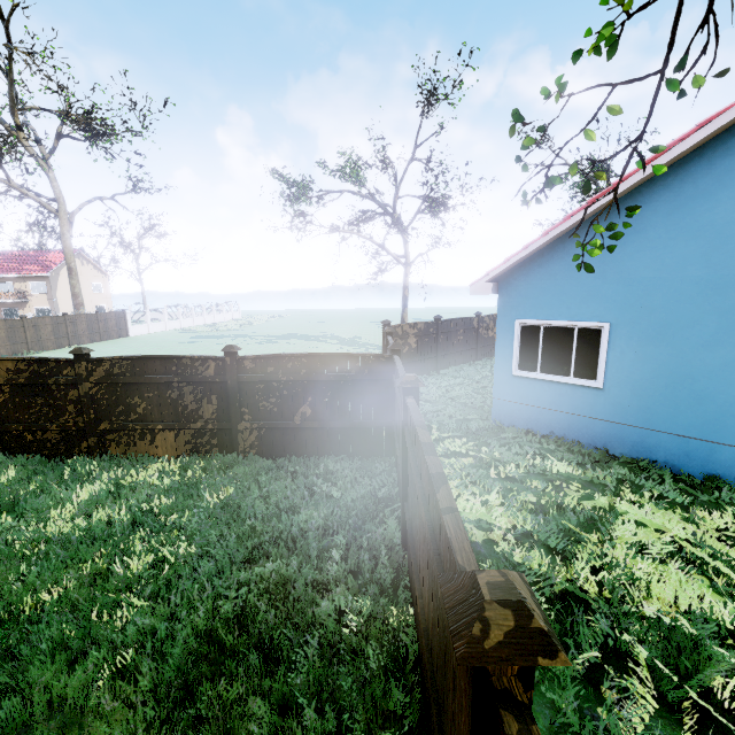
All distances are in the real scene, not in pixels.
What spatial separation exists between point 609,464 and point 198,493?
8176 millimetres

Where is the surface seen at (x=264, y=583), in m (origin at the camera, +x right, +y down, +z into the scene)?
(-1.22, 2.57, 4.36)

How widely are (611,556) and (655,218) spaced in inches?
239

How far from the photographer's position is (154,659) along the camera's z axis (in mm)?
3582

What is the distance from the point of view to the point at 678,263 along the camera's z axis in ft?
22.1

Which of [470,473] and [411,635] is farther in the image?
[470,473]

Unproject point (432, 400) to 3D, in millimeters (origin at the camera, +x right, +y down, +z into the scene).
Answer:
(2119, 1069, 12000)

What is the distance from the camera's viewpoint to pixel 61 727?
3.10m

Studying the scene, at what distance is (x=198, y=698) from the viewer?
3.26 meters

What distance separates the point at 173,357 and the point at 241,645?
5.64 m

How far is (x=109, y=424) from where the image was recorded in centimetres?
786

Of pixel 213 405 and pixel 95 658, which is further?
pixel 213 405

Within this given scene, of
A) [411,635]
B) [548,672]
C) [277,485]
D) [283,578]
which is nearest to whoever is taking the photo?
[548,672]

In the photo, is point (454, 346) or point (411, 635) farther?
point (454, 346)

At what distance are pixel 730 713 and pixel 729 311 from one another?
5.95m

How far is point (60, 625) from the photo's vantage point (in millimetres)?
3922

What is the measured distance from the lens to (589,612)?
391 centimetres

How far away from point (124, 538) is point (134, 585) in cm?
111

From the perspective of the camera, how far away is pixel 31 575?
4.59m

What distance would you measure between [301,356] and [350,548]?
3.88m

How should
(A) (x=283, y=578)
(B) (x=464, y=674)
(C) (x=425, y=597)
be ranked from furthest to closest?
(A) (x=283, y=578) → (C) (x=425, y=597) → (B) (x=464, y=674)

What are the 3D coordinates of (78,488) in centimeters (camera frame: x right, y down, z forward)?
(-519, 218, 660)

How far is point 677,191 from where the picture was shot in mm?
6613
